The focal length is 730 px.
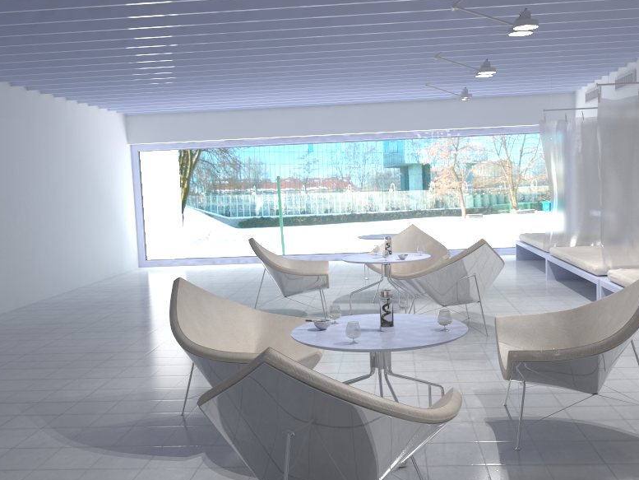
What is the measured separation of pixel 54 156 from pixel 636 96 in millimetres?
6745

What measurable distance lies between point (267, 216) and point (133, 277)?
347 centimetres

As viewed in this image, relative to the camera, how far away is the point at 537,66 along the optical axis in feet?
27.4

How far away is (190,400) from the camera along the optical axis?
167 inches

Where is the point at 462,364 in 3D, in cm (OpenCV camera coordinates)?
(95, 82, 479)

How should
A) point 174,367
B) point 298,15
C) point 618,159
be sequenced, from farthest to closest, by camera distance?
point 618,159 > point 298,15 > point 174,367

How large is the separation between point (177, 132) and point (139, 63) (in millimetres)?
4343

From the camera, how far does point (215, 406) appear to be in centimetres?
230

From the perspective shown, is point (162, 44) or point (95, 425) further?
point (162, 44)

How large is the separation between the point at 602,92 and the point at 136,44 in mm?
6237

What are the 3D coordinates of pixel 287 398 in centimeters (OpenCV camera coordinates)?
(-9, 46, 212)

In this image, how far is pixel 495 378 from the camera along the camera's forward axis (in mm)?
4414

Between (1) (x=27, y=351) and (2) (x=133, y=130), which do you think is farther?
(2) (x=133, y=130)

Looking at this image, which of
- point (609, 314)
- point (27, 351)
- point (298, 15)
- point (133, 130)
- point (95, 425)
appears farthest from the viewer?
point (133, 130)

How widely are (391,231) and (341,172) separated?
1400 millimetres

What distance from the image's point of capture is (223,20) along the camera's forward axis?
5.52 meters

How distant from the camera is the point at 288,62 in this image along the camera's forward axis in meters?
7.58

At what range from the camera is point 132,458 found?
11.0ft

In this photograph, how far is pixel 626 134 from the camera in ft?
20.4

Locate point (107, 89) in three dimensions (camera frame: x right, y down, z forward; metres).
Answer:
(-2.54, -1.80, 8.87)

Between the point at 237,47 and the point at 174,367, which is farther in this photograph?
the point at 237,47

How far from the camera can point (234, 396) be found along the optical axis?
2.20 meters

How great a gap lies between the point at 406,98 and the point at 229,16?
5778mm
